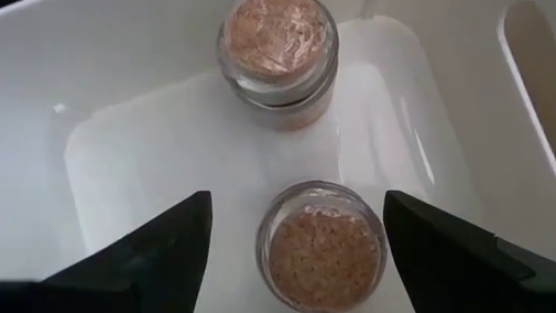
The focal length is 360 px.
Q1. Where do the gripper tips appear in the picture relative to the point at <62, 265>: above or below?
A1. above

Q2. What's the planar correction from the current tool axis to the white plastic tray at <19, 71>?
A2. left: 9.5 cm; up: 3.7 cm

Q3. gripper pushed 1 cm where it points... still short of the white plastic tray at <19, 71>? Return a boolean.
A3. true

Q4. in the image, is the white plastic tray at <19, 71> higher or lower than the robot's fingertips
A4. higher

